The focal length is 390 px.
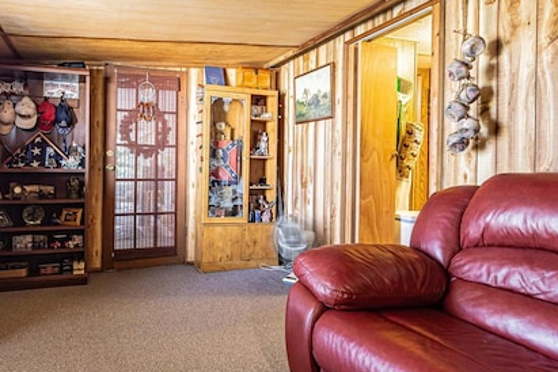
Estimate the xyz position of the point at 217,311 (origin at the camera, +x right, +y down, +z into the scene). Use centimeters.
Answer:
(-47, 93, 290)

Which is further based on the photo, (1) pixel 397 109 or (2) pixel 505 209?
(1) pixel 397 109

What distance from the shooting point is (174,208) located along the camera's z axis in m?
4.21

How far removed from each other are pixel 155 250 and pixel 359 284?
9.88 ft

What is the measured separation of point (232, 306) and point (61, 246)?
71.2 inches

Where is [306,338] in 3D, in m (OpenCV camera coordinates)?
(0.10, 0.62, 1.64)

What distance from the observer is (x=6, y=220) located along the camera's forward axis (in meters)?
3.26

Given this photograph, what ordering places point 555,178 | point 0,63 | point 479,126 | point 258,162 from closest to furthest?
point 555,178
point 479,126
point 0,63
point 258,162

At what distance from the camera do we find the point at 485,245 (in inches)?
70.9

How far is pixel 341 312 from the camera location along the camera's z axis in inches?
63.0

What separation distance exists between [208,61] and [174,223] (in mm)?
1805

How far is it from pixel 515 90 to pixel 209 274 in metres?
2.88

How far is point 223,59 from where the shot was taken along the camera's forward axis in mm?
3969

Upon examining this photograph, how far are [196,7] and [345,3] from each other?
3.34 feet

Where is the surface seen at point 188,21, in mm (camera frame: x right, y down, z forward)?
(-687, -1237, 2785)

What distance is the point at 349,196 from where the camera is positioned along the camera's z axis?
128 inches

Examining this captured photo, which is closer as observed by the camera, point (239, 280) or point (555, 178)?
point (555, 178)

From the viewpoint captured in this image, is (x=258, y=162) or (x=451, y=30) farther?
(x=258, y=162)

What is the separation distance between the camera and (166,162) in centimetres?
415

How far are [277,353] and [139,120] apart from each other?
9.18 ft

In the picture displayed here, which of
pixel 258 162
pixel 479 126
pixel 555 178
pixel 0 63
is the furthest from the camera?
pixel 258 162

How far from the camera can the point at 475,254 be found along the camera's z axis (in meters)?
1.80

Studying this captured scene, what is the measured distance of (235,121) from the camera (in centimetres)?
416
